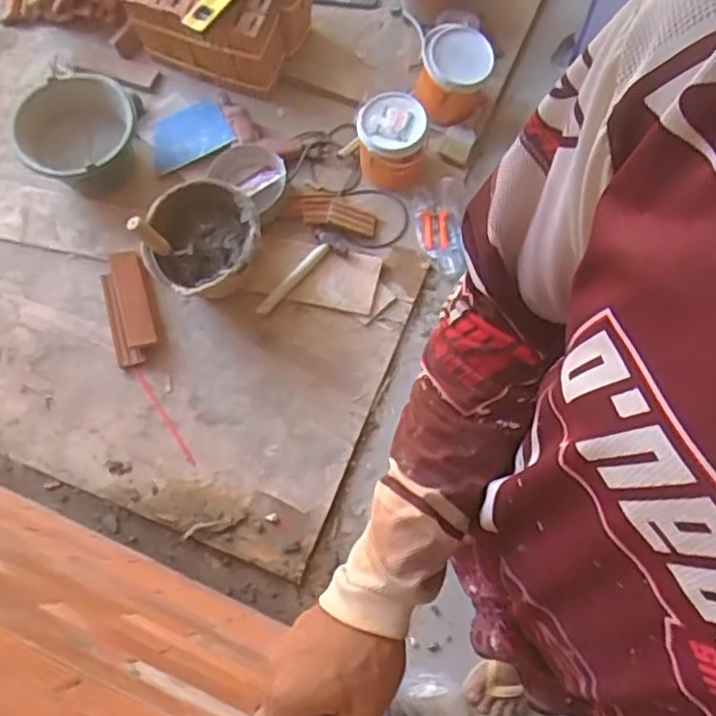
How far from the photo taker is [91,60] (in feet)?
5.514

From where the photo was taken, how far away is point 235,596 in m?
1.365

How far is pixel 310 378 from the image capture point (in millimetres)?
1491

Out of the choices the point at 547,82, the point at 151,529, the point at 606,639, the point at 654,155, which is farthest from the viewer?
the point at 547,82

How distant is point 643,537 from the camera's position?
10.41 inches

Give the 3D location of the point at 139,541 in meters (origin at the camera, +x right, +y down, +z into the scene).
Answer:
(-0.456, 0.382, 1.392)

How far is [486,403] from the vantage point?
17.25 inches

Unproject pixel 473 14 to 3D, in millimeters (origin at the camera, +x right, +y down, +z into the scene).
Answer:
(286, -847, 1643)

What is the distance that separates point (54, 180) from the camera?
5.071 feet

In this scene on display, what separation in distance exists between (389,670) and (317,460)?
1.034m

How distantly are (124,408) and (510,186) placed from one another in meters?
1.233

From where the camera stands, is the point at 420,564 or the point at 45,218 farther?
the point at 45,218

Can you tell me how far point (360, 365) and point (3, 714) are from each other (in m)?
1.146

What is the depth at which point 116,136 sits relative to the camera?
150.5cm

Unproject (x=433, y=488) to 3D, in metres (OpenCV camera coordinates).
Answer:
(0.048, 0.083, 0.424)

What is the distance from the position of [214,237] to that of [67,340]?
41.1 cm

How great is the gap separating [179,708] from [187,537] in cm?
85.9

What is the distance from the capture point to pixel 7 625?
54.5 centimetres

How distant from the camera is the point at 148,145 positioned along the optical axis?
1.638 meters

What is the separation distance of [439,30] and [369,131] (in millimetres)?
305

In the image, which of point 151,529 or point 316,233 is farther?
point 316,233

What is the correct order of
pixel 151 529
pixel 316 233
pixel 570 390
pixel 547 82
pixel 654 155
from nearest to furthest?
pixel 654 155
pixel 570 390
pixel 151 529
pixel 316 233
pixel 547 82

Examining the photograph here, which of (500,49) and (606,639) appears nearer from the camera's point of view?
(606,639)
